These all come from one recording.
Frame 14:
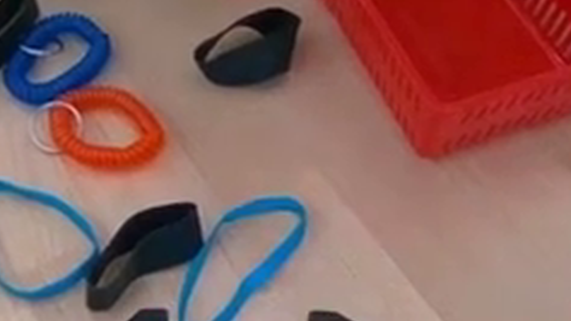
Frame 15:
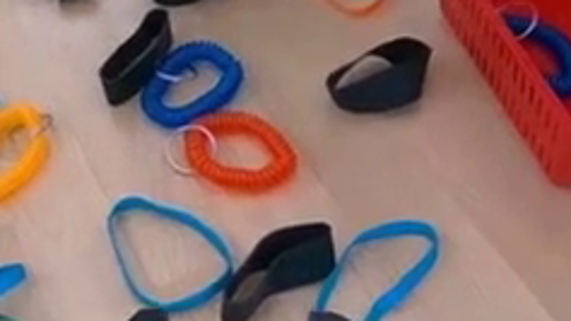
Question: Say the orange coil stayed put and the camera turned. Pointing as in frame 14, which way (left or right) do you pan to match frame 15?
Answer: left

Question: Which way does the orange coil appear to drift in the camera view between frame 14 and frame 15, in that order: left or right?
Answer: right

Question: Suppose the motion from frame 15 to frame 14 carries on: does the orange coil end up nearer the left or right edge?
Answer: left

